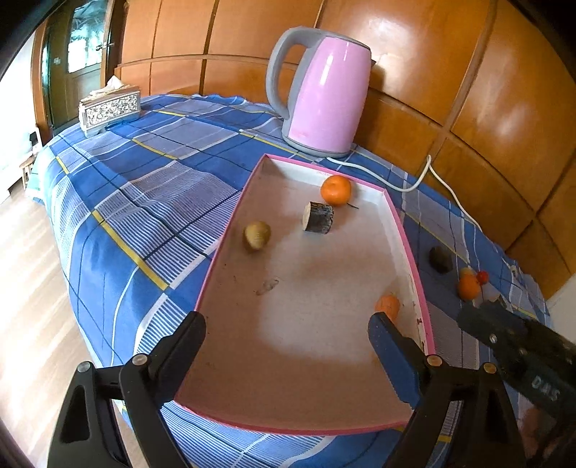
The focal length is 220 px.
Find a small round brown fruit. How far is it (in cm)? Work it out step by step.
Position in the image: (256, 235)
Edges: (256, 221), (256, 250)
Span in pixels = 250 - 221 = 29 px
Actual span ≈ 2.6 cm
Depth = focal length · actual span / span in pixels = 220 · 2.6 / 29 = 19.7 cm
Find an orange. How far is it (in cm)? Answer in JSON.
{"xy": [336, 190], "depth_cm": 25.7}
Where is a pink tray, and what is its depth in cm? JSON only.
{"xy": [230, 227], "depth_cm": 18.4}
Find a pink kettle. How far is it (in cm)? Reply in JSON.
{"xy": [320, 97], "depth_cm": 29.8}
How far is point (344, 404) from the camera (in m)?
0.128
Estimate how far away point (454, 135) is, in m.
0.354
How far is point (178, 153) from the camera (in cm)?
30.4
